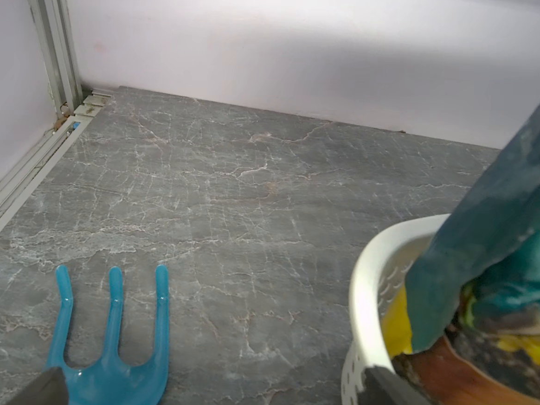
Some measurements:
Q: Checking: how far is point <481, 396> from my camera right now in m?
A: about 0.128 metres
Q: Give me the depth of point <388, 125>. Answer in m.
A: about 0.473 metres
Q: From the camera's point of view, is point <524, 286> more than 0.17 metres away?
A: no
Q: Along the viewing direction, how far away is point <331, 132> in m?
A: about 0.432 metres
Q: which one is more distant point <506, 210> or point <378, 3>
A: point <378, 3>
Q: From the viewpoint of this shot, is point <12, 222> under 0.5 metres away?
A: yes
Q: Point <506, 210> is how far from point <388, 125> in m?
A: about 0.387 metres
